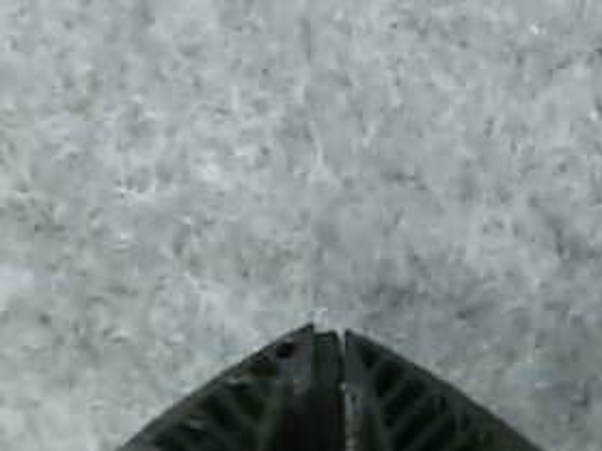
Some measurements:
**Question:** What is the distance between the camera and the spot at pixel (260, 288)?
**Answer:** 15 cm

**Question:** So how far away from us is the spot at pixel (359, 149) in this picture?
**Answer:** 15 cm

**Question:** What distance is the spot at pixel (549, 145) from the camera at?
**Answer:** 15 cm

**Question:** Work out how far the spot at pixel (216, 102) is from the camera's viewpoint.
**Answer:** 15 cm

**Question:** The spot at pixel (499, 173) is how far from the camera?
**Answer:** 15 cm

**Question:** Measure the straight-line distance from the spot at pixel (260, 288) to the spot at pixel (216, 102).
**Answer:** 3 cm

